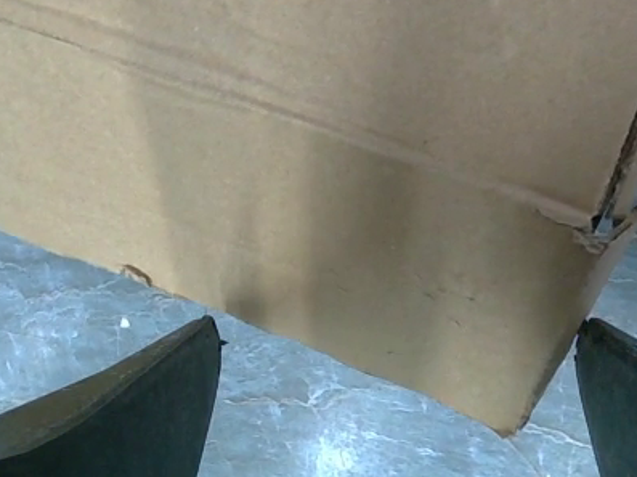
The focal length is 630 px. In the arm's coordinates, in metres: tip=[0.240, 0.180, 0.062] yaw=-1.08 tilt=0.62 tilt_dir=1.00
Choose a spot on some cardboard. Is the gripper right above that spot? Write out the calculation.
Cardboard: pixel (350, 108)
Going straight down, the gripper lands at: (395, 334)
Gap right in the picture ≈ -0.001 m
Gap up in the picture ≈ 0.055 m
Picture right, in the arm's axes = (cos(yaw), sin(yaw)) = (cos(-1.08), sin(-1.08)) = (0.471, -0.882)
Picture up, in the arm's axes = (-sin(yaw), cos(yaw)) = (0.882, 0.471)
Move = gap right · picture right + gap up · picture up = -0.001 · (0.471, -0.882) + 0.055 · (0.882, 0.471) = (0.048, 0.027) m
Target = tip + move = (0.240, 0.180) + (0.048, 0.027) = (0.288, 0.207) m
Distance to move = √(0.048² + 0.027²) = 0.055 m
Lined up (within 0.02 m)? 0.055 ≥ 0.02, so no
